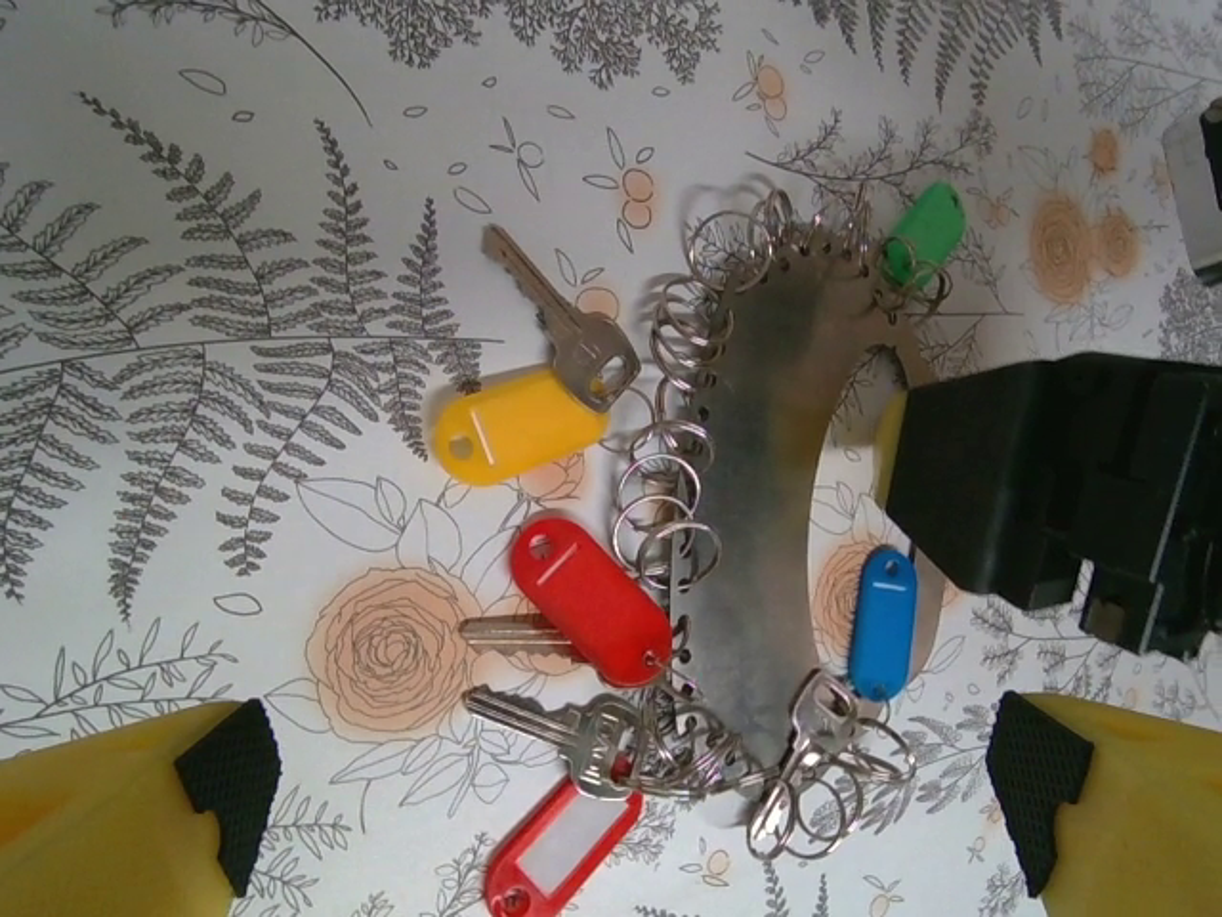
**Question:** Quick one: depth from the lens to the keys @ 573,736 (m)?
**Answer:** 0.194 metres

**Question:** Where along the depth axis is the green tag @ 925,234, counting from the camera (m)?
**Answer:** 0.254 metres

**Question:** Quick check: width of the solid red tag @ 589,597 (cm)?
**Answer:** 2.2 centimetres

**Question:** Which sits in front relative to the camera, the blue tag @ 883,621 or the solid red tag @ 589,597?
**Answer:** the solid red tag

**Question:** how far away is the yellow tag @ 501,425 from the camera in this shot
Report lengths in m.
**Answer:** 0.177 metres

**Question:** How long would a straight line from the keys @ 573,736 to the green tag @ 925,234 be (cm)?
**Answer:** 19.9 centimetres

